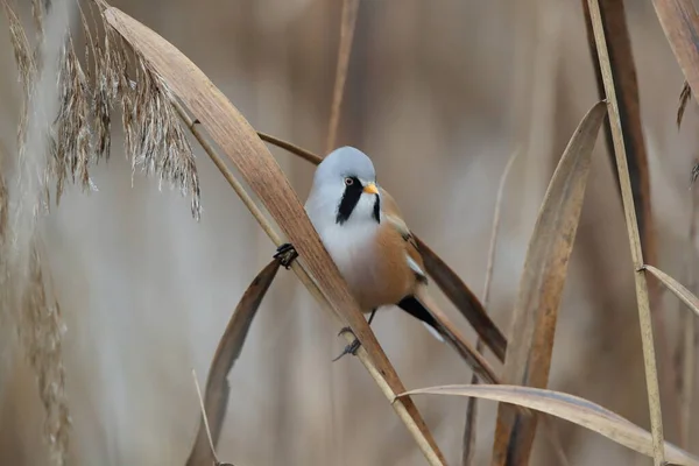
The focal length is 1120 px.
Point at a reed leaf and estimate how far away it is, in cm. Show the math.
Position in the image: (272, 200)
Endpoints: (114, 8), (443, 463)
Size in pixels = sqrt((443 - 114)**2 + (463 - 8)**2) = 561 px
Actual size ~ 22.4 cm
Depth = focal length * actual size / size in pixels = 1120 * 22.4 / 561 = 44.7 cm
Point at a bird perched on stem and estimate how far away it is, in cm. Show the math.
Position in the image: (368, 242)
Endpoints: (322, 163), (485, 378)
Size in pixels = sqrt((485 - 322)**2 + (378 - 163)**2) = 270 px
Actual size ~ 13.5 cm
Depth = focal length * actual size / size in pixels = 1120 * 13.5 / 270 = 56.0 cm
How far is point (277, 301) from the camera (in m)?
0.745
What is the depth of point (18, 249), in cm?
47.1
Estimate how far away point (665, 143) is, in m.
0.728
